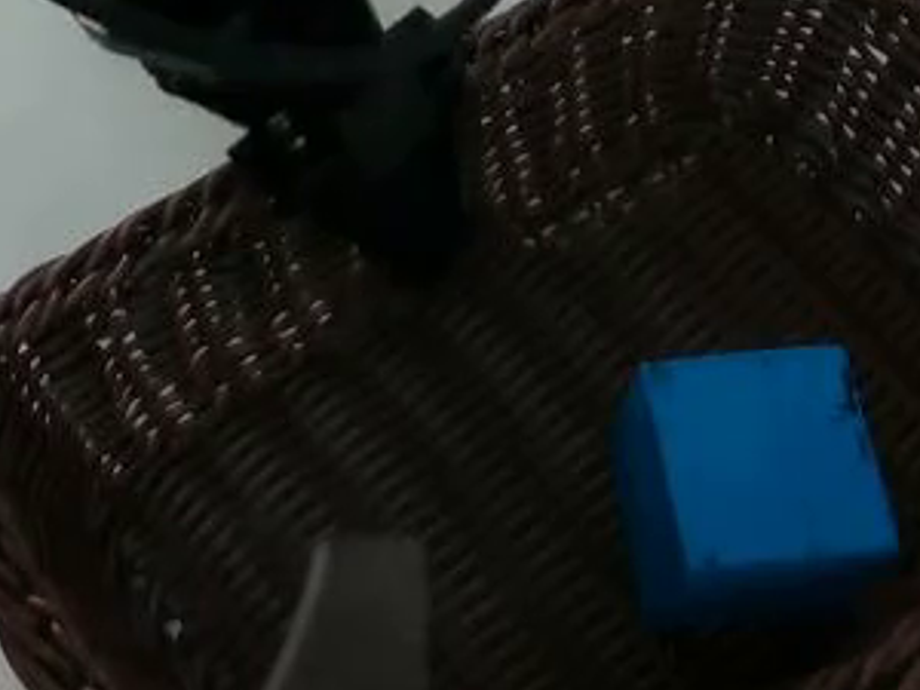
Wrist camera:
Does the small blue block fit in 30mm of space side to side? (yes/no)
Answer: No
For this photo, is the small blue block or the basket closer to the camera?
Answer: The small blue block
